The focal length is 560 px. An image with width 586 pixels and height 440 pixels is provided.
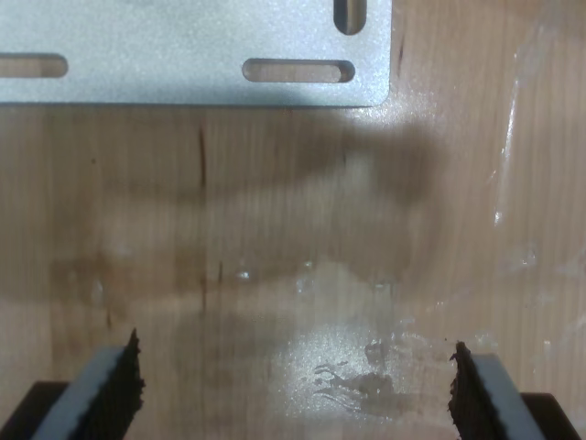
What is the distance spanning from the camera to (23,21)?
0.140 metres

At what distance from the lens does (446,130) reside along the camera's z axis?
0.548 feet

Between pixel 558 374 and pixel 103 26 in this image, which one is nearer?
pixel 103 26

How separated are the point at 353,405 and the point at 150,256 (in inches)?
3.12

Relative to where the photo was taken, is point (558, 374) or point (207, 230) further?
point (558, 374)

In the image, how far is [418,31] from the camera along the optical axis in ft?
0.526

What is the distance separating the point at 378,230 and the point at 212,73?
67 mm

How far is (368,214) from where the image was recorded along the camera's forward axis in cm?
16.8

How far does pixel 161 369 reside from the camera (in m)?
0.167

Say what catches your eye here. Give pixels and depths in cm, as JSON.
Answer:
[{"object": "slotted metal plate", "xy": [183, 54], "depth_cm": 14.7}]

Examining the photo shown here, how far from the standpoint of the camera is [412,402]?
18.1cm

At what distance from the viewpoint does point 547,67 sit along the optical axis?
0.552 ft

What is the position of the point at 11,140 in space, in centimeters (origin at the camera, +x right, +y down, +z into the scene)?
(-7.7, -2.1, 14.9)

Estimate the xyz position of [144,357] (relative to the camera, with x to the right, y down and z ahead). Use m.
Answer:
(-0.046, 0.041, 0.165)

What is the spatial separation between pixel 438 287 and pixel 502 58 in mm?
71

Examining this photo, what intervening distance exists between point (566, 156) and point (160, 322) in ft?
0.438

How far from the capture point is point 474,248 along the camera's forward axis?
175mm

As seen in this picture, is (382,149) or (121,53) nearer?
(121,53)
